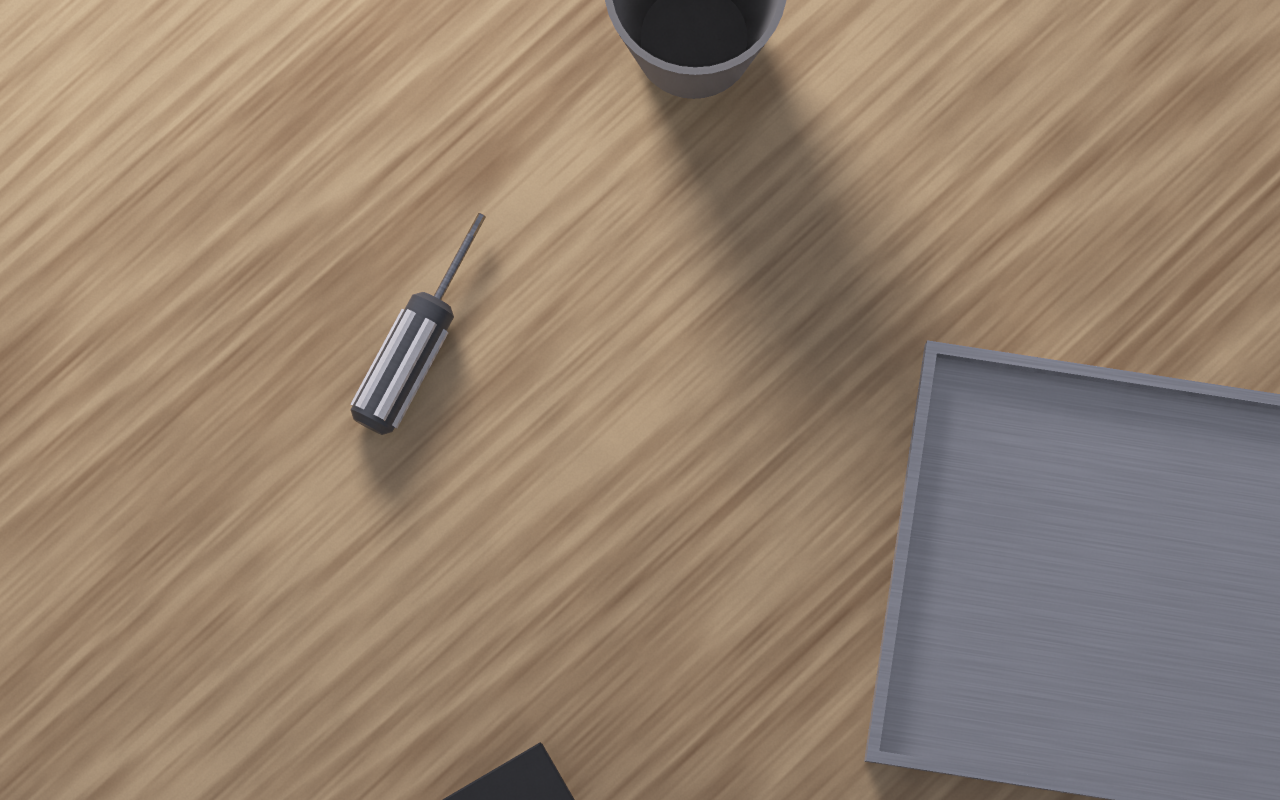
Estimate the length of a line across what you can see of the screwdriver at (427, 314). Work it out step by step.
Actual size ~ 10.2 cm
Edges: (367, 427), (482, 214)
Size in pixels = sqrt((482 - 367)**2 + (427 - 214)**2) = 242 px
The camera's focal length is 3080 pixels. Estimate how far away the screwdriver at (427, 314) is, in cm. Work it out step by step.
Depth = focal length * actual size / size in pixels = 3080 * 10.2 / 242 = 129.8 cm
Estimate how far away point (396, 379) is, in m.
1.268
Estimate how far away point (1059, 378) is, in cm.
128.4
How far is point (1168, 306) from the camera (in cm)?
129.1
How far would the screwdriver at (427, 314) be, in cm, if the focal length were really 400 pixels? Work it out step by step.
Depth = focal length * actual size / size in pixels = 400 * 10.2 / 242 = 16.9 cm
